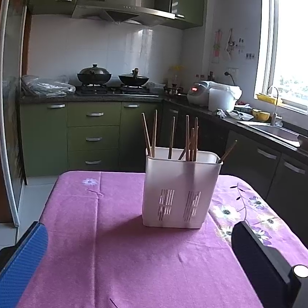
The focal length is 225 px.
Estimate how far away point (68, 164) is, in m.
1.984
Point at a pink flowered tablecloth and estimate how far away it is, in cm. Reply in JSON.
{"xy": [142, 281], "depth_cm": 33.1}
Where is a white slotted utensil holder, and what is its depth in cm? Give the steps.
Pixel: (180, 191)
Endpoints: (144, 185), (213, 191)
Size in the image = √((213 − 144)² + (191 − 185)²) = 69 px
Actual size ≈ 13.8 cm
Depth = focal length × actual size ÷ size in the image = 225 × 13.8 ÷ 69 = 45.0 cm
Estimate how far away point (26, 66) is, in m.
1.913
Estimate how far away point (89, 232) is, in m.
0.432
